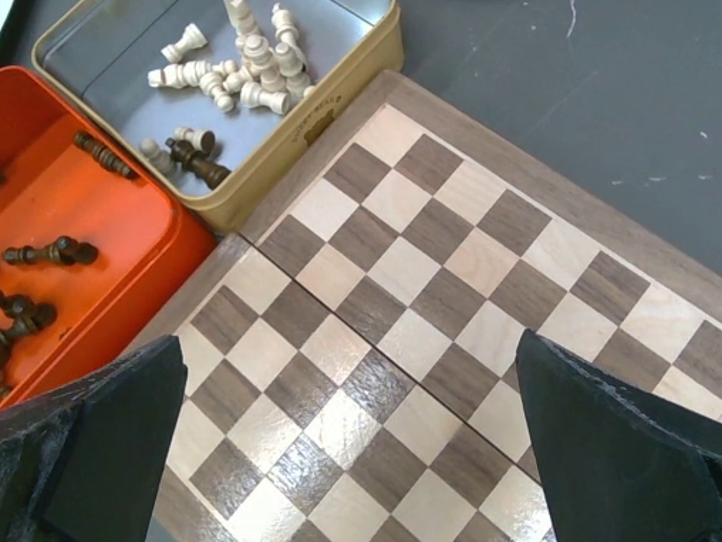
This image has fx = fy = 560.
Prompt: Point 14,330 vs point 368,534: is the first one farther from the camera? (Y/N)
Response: Y

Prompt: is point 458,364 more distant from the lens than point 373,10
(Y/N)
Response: N

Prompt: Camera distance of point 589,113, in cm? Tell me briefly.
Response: 35.3 cm from the camera.

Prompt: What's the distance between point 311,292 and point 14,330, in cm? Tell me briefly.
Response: About 19.7 cm.

